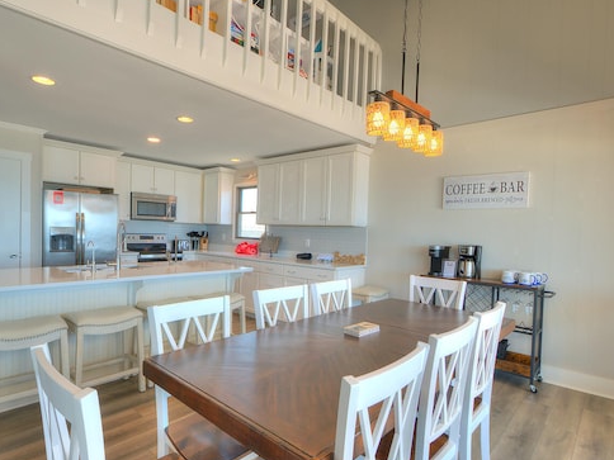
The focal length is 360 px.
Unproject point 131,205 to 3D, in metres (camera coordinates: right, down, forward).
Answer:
(-2.62, -0.36, 5.08)

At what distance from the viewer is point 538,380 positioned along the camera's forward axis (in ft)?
11.1

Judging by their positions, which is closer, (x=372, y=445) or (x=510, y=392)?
(x=372, y=445)

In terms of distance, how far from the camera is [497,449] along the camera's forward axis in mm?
2312

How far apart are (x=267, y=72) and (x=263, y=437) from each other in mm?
2653

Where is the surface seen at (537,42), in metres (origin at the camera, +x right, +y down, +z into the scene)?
(2.10, -1.73, 3.40)

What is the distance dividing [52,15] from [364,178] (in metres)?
3.41

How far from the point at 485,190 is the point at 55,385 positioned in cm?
375

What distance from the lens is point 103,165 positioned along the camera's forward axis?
4.49 m

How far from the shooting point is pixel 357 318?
7.55ft

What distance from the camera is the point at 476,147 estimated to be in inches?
146

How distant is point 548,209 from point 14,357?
14.6 ft

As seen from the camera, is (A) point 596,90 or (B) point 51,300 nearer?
(B) point 51,300

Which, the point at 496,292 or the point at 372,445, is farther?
the point at 496,292

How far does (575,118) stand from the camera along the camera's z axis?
3244 mm

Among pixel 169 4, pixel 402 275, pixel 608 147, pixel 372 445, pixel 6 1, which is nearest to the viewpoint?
pixel 372 445

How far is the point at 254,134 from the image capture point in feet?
12.7

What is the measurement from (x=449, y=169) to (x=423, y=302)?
5.29ft

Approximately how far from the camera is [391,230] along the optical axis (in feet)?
14.2

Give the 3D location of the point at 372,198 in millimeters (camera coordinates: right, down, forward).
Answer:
(788, -400, 4483)

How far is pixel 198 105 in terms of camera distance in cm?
293

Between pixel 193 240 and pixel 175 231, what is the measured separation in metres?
0.35

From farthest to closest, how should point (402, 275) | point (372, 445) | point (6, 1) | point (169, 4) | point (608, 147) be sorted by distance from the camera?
point (402, 275)
point (608, 147)
point (169, 4)
point (6, 1)
point (372, 445)
